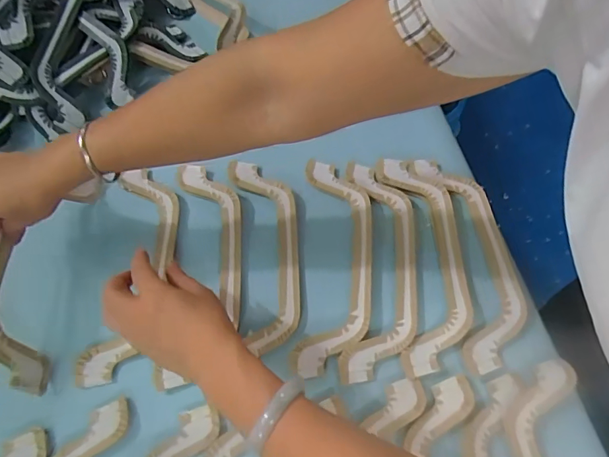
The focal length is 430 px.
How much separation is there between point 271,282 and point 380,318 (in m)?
0.129

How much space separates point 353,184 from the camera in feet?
1.801

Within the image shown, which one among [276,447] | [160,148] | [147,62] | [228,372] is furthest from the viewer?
[147,62]

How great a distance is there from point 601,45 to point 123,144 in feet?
1.059

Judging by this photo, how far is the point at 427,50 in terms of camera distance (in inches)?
9.69

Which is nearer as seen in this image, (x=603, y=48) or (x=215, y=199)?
(x=603, y=48)

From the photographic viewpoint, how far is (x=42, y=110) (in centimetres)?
55.4

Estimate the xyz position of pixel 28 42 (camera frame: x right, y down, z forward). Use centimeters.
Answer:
(-35.6, -24.0, 55.5)

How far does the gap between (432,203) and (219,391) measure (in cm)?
34.5

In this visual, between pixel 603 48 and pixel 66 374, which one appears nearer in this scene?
pixel 603 48

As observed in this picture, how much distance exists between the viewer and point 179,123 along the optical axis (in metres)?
0.338

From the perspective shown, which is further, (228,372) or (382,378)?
(382,378)

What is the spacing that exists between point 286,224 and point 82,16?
398 mm

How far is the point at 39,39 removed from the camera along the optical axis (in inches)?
22.71

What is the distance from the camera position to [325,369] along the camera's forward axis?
1.486 ft

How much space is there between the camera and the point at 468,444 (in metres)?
0.429

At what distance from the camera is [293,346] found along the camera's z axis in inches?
18.19

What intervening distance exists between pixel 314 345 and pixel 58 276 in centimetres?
29.8

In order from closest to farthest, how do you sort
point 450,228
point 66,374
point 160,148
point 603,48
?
point 603,48 < point 160,148 < point 66,374 < point 450,228

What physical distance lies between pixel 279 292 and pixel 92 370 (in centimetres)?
21.0

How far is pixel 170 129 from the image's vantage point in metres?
0.341

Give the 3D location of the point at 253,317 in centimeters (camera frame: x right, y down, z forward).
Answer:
(-5.7, 9.9, 48.0)

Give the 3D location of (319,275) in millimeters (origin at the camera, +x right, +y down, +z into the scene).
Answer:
(17, 54, 498)
